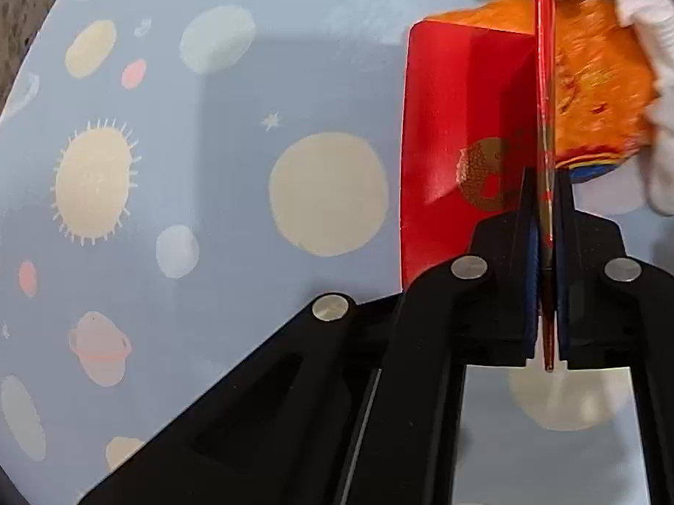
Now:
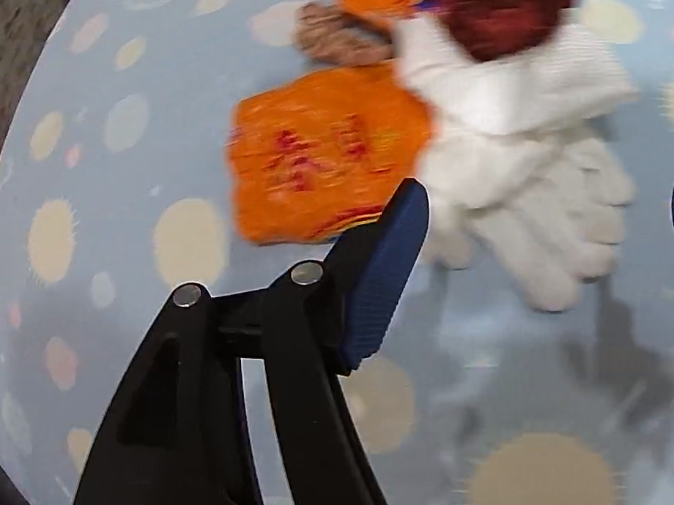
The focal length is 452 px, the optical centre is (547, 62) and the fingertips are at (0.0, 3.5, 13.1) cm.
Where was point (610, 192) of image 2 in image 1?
out of view
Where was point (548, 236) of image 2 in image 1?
out of view
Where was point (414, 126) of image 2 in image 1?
[623, 67]
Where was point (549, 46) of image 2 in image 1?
out of view
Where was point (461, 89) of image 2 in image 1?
out of view
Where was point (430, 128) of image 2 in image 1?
[652, 70]
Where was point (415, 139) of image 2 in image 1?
[632, 80]
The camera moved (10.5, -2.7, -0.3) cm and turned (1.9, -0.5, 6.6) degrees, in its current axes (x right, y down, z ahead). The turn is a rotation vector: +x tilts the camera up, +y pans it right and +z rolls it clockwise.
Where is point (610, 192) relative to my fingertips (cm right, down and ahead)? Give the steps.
In image 1: out of view, so can't triangulate
Depth ≈ 22.1 cm
Right of the camera ≈ 3.2 cm
Down from the camera ≈ 6.7 cm
Offset = (right, down, depth) - fingertips = (3.2, 6.7, 22.1) - (0.0, 3.5, 13.1) = (3.2, 3.2, 9.0) cm
Between the fingers? no
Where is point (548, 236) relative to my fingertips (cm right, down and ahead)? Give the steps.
In image 1: out of view, so can't triangulate
Depth ≈ 20.4 cm
Right of the camera ≈ 0.0 cm
Down from the camera ≈ 8.3 cm
Offset = (right, down, depth) - fingertips = (0.0, 8.3, 20.4) - (0.0, 3.5, 13.1) = (0.0, 4.8, 7.3) cm
Between the fingers? no
